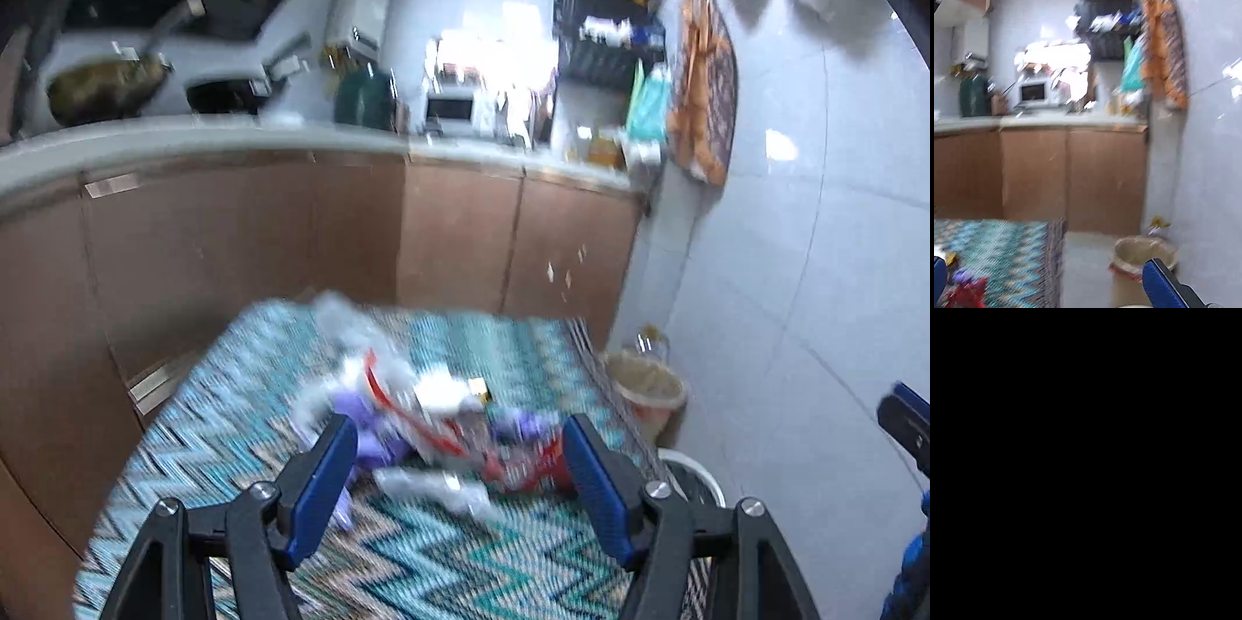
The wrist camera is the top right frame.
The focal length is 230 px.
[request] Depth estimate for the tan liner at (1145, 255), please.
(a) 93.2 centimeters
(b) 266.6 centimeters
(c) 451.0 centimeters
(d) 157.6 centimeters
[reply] (a)
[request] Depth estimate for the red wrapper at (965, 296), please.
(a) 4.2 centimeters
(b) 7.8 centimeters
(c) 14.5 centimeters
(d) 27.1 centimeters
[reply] (d)
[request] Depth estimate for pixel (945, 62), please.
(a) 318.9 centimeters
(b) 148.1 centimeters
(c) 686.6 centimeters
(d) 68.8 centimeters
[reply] (b)
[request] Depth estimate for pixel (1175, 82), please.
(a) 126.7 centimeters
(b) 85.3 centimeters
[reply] (b)
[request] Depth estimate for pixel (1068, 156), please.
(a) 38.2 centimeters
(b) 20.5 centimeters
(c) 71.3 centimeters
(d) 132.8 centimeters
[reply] (d)
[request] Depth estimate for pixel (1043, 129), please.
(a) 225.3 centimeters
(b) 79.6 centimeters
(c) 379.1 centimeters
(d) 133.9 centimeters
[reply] (d)
